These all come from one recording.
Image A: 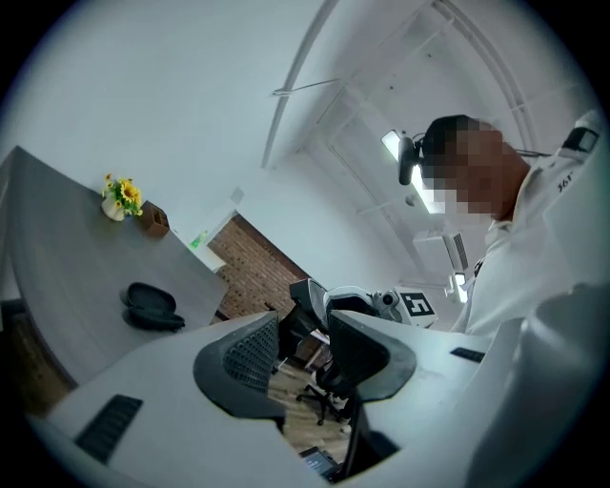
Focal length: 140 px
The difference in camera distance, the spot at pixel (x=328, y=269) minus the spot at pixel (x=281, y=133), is 4 feet.
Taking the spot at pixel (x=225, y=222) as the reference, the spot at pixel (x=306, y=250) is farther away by 1 foot.
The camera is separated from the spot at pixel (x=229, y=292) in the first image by 7 feet.
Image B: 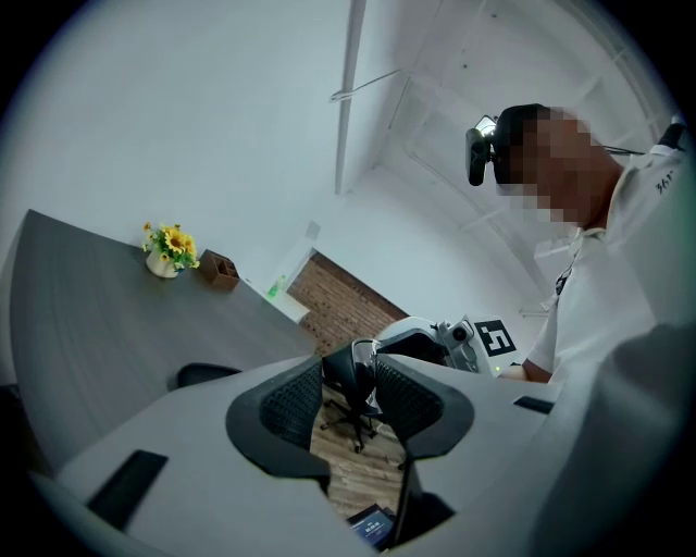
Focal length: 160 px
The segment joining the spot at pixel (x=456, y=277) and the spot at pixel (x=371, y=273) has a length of 4 feet.
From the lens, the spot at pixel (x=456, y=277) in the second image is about 7 feet away.
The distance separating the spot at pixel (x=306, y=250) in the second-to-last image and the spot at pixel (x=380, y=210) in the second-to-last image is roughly 5 feet.
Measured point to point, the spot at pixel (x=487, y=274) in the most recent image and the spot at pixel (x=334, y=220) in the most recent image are 9 feet apart.
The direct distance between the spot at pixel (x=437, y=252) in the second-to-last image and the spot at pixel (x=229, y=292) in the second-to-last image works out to 11 feet.
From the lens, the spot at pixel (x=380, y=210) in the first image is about 8 feet away.
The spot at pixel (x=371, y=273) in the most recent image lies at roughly 7 feet from the camera.
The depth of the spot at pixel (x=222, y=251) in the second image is 3 feet.
